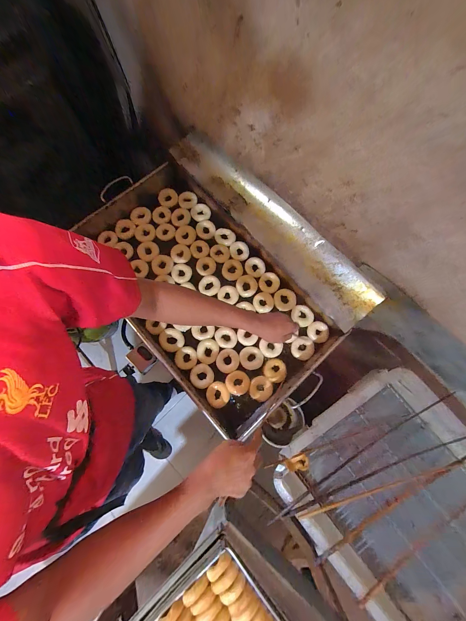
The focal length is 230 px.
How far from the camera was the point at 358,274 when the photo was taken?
0.643m

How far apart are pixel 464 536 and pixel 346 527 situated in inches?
13.13

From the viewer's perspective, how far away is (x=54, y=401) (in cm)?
27.0

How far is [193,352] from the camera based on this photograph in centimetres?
72.1

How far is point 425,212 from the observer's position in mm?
416

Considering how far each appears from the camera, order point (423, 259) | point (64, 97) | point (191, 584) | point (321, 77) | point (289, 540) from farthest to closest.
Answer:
point (289, 540) > point (64, 97) > point (191, 584) > point (423, 259) > point (321, 77)

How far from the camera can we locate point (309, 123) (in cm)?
45.0

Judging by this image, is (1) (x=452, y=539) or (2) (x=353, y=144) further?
(1) (x=452, y=539)

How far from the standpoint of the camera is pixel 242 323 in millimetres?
525

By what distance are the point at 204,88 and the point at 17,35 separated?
55.5 cm

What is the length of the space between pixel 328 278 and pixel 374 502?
649 mm

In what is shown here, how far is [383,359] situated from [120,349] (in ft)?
4.817

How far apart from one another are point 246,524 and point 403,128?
3.633ft

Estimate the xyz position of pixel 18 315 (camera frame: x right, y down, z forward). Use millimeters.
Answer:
(-211, 4, 223)

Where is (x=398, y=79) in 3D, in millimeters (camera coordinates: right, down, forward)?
(234, -326, 319)

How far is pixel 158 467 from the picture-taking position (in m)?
1.251

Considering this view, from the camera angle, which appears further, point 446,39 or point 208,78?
point 208,78

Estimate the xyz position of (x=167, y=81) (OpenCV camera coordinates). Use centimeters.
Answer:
(-17.4, -61.2, 60.4)

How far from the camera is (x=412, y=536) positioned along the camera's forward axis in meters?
0.603

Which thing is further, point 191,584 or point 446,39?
point 191,584

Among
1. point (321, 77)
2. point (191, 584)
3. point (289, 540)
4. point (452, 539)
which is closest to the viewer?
point (321, 77)

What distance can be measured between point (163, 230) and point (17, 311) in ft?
2.136

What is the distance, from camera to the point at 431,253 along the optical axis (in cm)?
45.6
